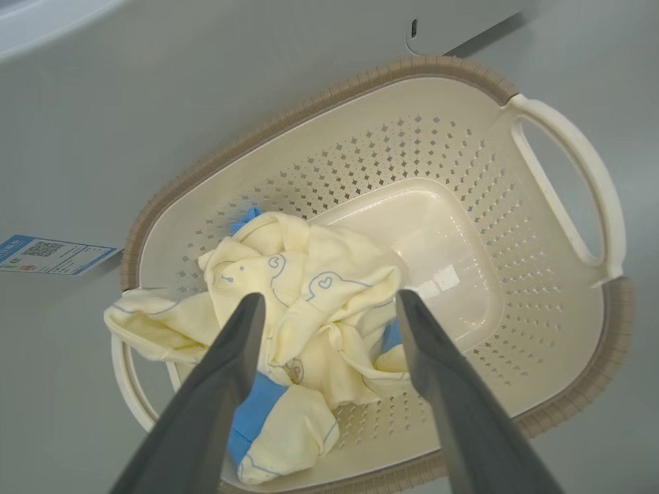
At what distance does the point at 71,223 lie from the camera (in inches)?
11.19

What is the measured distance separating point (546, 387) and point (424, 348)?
159mm

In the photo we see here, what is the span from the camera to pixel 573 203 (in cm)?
30.7

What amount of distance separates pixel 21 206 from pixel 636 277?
500 millimetres

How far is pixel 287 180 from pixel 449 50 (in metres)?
0.20

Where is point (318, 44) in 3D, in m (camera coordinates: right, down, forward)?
(-0.008, -0.141, 0.239)

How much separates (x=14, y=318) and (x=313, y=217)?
44.8cm

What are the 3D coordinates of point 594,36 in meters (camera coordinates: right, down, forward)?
(0.255, -0.204, 0.327)

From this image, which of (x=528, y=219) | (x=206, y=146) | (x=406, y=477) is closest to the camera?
(x=406, y=477)

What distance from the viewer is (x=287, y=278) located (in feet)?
0.80

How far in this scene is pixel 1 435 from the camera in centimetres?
41.7

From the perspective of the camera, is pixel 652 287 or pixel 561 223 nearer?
pixel 561 223

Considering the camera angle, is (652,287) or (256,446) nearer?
(256,446)

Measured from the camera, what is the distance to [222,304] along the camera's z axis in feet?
0.77

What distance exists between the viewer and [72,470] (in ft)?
1.26

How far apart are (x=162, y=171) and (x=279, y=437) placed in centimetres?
22.4

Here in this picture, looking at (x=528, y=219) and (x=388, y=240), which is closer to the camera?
(x=528, y=219)

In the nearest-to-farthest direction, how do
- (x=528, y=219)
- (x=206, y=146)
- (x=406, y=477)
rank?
(x=406, y=477) < (x=528, y=219) < (x=206, y=146)

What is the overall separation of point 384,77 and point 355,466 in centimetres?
23.8

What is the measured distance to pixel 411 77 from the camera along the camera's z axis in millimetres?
211

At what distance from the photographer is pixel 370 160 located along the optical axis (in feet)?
0.94

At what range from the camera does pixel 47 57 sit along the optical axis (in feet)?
0.53

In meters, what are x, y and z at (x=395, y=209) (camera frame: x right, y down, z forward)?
(0.063, -0.035, 0.329)
